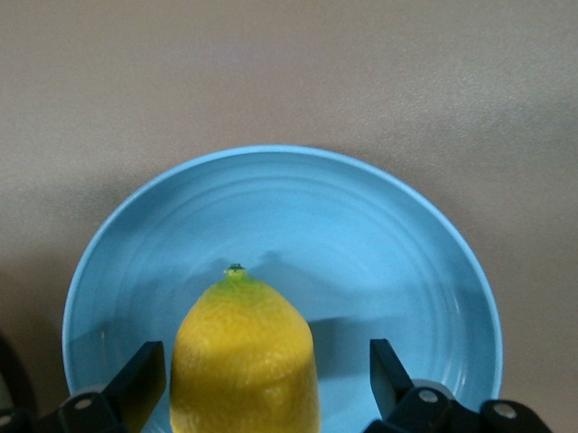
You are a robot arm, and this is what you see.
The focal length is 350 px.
Is 10 centimeters more than the distance from the fingertips to the blue plate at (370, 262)? Answer: yes
What is the lateral distance, with direction, from the gripper tips to the lemon in cm? Answer: 0.6 centimeters left
